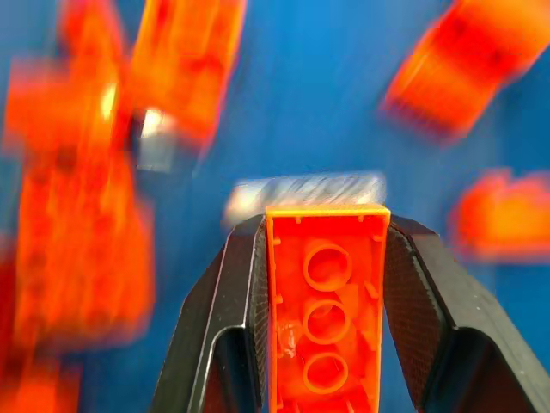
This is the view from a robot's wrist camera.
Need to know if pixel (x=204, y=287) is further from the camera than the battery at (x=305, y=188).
no

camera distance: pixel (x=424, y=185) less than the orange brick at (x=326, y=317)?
no

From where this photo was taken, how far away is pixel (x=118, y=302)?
Maybe 10.1 cm.

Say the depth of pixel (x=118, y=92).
10.9 cm, roughly.

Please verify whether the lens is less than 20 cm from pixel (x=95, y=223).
yes

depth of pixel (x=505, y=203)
12.6 cm or so.

